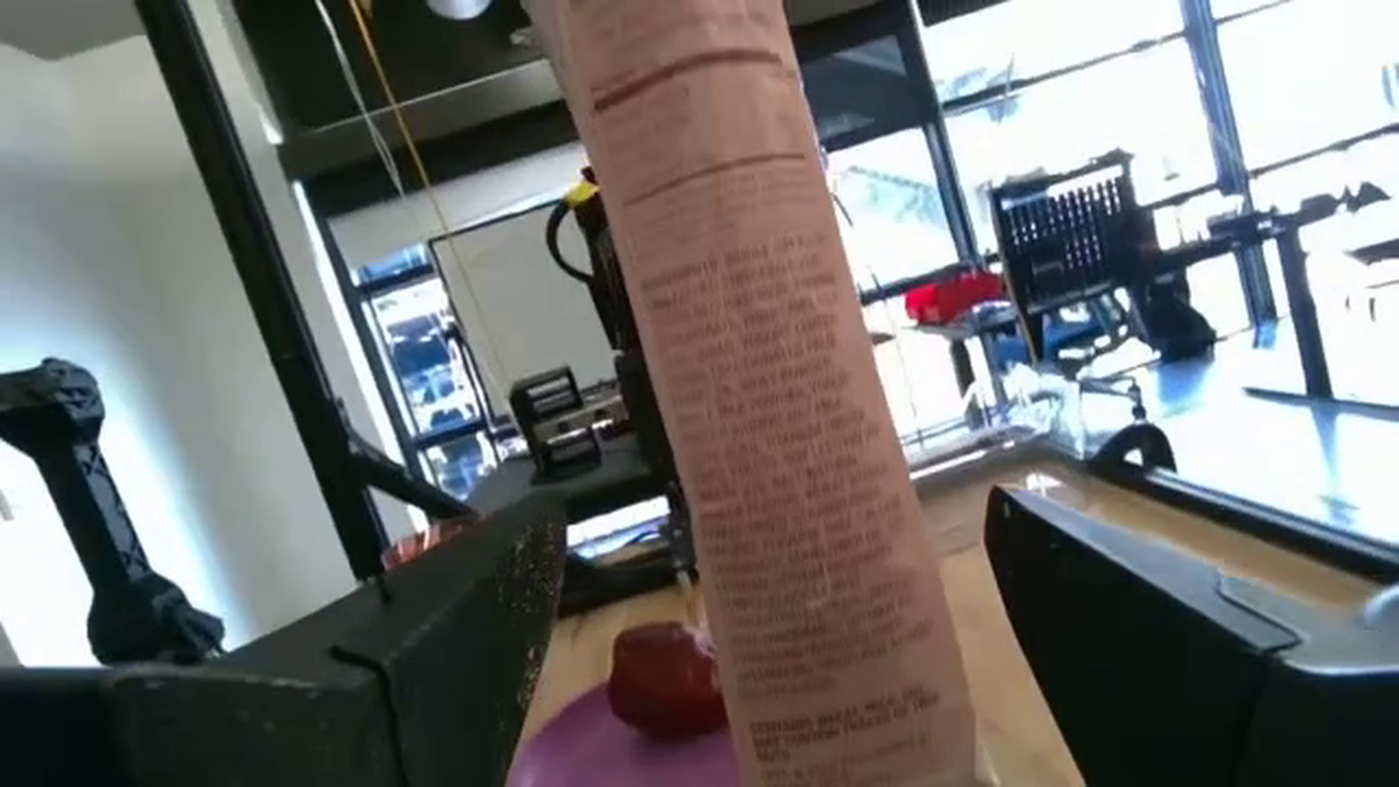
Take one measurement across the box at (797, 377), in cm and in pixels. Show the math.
True size: about 4.3 cm
Endpoints: (664, 415), (872, 357)
Size in pixels = sqrt((872 - 664)^2 + (415 - 357)^2) = 216 px
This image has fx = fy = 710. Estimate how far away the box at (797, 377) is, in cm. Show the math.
Depth = focal length * true size / size in pixels = 710 * 4.3 / 216 = 14.1 cm
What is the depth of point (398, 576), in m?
0.076
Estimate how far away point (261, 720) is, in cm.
4.5
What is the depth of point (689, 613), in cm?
68.0
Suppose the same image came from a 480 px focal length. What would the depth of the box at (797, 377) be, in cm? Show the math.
Depth = focal length * true size / size in pixels = 480 * 4.3 / 216 = 9.6 cm
